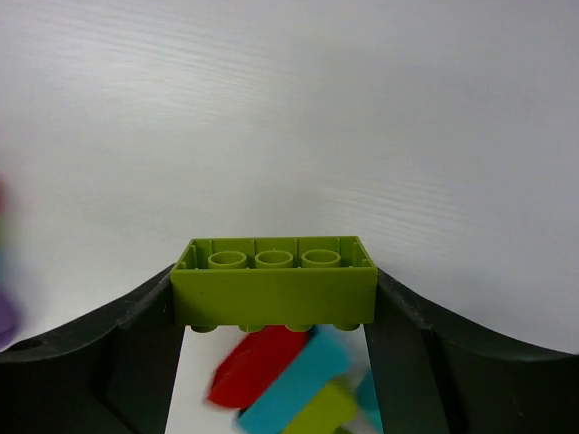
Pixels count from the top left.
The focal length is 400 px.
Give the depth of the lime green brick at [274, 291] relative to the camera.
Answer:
0.122 m
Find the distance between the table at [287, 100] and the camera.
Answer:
0.201 m
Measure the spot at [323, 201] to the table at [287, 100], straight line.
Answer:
0.055 m
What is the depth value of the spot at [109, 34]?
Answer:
0.195 m
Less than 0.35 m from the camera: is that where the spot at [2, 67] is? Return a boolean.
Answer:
true
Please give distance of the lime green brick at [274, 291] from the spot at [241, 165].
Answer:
0.097 m
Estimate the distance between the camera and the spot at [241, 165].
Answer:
0.203 m
